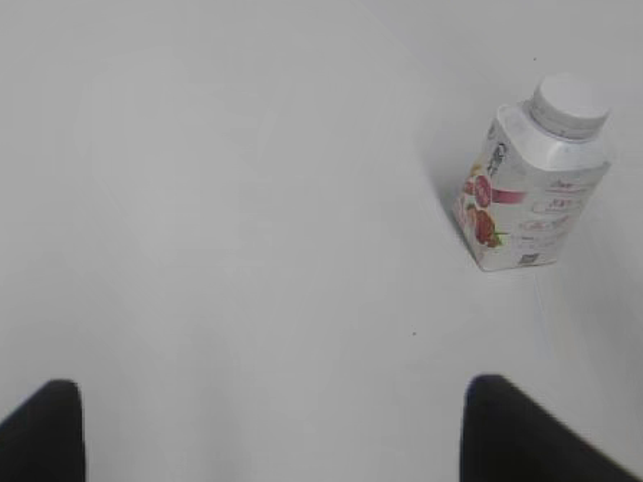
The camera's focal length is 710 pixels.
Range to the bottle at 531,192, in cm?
27.5 cm
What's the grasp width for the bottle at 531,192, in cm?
4.5 cm
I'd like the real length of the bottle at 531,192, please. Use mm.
87 mm
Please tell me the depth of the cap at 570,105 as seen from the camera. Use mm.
264 mm
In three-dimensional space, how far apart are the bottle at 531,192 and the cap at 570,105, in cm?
3.5 cm
